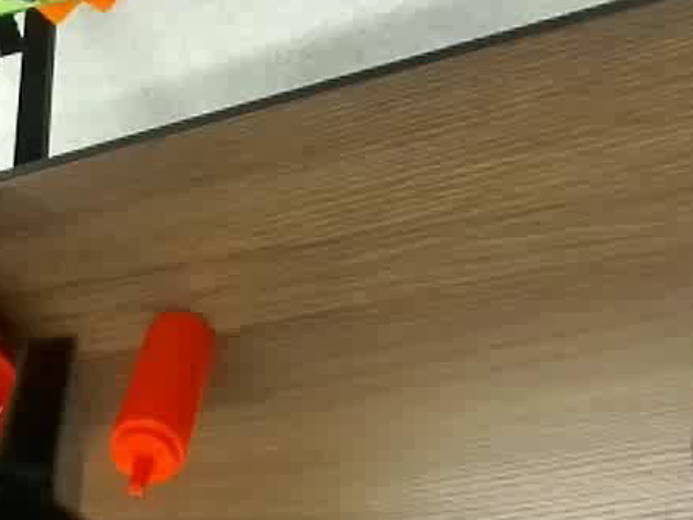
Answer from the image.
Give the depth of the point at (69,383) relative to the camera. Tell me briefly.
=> 14.0 centimetres or so.
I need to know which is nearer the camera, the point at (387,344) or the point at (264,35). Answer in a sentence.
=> It's the point at (387,344).
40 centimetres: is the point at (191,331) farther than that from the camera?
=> Yes
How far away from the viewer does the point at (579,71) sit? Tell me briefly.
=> Estimated at 49.1 centimetres.
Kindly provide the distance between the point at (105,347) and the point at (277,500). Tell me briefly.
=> Roughly 12.9 centimetres in a straight line.
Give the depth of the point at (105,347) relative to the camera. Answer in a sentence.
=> I'd say 59.4 centimetres.
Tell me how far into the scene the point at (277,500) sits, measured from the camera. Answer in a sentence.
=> The camera is 63.2 centimetres from the point at (277,500).
